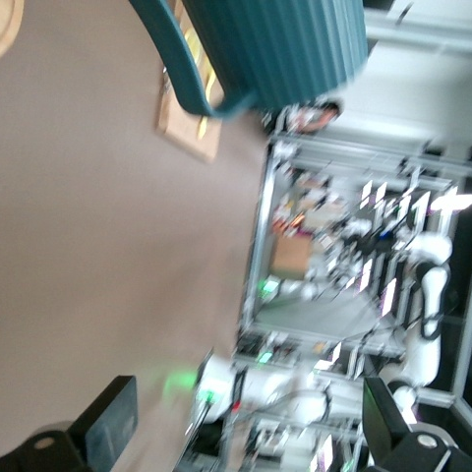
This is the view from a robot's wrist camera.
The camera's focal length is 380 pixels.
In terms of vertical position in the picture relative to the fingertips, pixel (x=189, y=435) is further down.
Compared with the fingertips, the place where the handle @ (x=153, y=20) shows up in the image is higher.
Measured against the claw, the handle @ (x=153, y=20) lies left.
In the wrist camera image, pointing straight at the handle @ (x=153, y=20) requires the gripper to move up.
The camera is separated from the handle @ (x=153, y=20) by 136 mm.
